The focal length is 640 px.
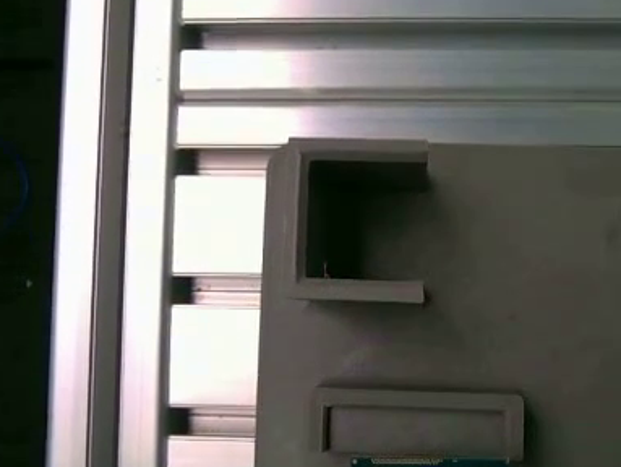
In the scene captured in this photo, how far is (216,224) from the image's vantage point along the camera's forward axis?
205mm

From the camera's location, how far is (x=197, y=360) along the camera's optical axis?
0.661ft

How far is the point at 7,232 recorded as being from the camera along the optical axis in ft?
3.80

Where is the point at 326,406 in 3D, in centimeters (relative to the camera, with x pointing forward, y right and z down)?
(17.6, 0.5, 4.8)

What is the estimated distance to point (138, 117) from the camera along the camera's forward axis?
0.21 meters

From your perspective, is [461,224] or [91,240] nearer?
[461,224]

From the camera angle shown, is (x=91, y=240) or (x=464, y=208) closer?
(x=464, y=208)

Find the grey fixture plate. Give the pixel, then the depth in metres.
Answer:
[587, 357], 0.175 metres

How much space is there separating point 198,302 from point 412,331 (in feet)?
0.22

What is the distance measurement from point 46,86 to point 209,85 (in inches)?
42.17

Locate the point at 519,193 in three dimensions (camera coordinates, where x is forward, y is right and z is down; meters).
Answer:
(0.184, 0.062, -0.012)

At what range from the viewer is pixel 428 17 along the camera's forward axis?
0.20m

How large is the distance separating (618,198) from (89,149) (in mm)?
162

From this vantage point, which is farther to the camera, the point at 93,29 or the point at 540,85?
the point at 93,29

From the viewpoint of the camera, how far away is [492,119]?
0.636 feet

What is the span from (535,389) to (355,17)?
0.13m

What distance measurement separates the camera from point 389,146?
0.503ft

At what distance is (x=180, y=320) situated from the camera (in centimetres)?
20.4
